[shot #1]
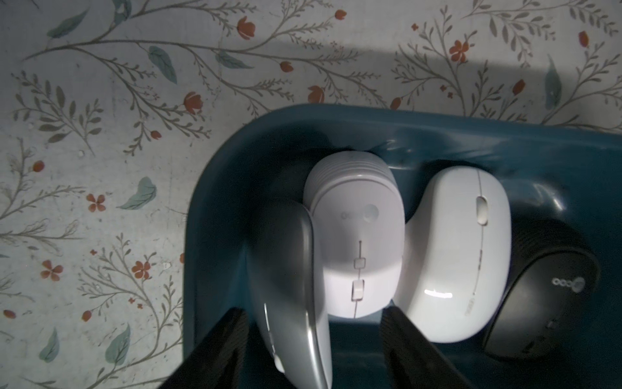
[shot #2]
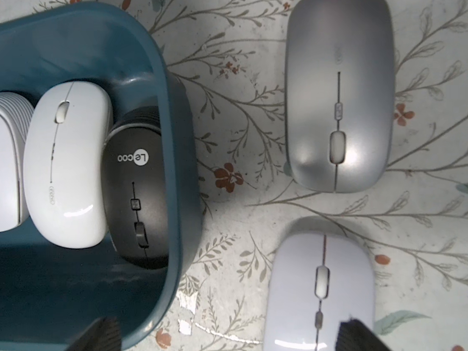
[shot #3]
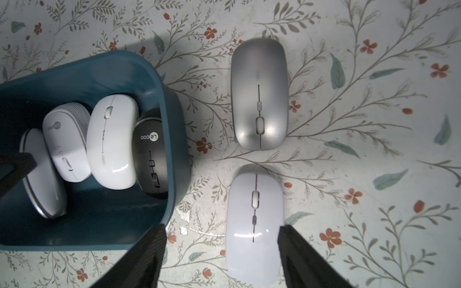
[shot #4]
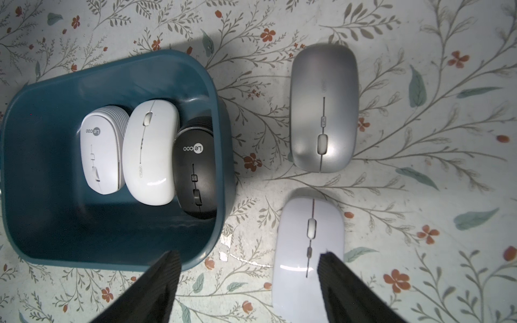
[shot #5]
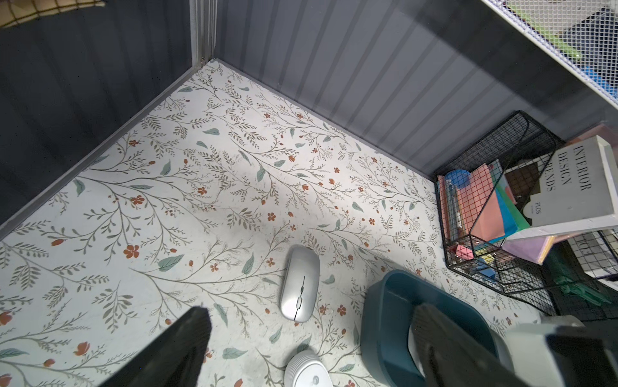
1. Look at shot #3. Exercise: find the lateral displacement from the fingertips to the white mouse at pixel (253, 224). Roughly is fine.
3 cm right.
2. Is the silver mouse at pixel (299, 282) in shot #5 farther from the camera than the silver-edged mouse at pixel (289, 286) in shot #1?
Yep.
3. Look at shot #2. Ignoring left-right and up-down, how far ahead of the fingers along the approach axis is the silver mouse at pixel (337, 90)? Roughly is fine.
9 cm.
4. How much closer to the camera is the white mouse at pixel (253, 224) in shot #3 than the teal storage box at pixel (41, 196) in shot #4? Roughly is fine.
5 cm.
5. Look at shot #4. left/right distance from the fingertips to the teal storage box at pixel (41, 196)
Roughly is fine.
24 cm left.
